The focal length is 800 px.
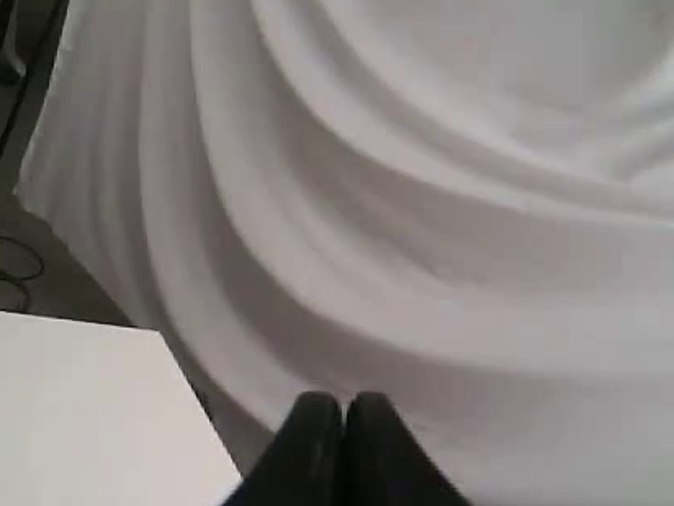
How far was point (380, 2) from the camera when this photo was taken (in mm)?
1452

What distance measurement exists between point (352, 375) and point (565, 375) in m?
0.450

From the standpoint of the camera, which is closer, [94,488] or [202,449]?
[94,488]

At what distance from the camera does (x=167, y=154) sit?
1.677 metres

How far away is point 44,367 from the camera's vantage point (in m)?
1.065

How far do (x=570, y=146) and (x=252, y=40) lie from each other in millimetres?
645

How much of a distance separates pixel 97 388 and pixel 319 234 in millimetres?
609

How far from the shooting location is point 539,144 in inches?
51.00

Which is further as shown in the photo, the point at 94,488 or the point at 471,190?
the point at 471,190

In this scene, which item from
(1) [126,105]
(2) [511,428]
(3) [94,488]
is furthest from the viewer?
(1) [126,105]

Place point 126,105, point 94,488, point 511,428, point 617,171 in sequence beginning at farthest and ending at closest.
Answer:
1. point 126,105
2. point 511,428
3. point 617,171
4. point 94,488

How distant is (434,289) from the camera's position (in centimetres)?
142.5

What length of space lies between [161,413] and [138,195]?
2.410ft

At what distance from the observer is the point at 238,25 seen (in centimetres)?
155.8

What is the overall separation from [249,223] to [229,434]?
0.461m

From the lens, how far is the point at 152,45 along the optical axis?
1647 mm

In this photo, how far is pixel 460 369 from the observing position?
136.1cm

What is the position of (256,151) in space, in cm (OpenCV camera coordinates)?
(-16.1, -20.2, 160.3)

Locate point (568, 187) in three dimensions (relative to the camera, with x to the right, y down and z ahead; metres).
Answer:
(0.355, -0.100, 1.244)

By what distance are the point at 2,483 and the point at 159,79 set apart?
39.41 inches

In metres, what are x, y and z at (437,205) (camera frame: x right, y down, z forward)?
(0.178, -0.084, 1.423)

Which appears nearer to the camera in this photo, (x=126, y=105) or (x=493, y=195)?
(x=493, y=195)

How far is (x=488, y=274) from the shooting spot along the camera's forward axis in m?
1.348
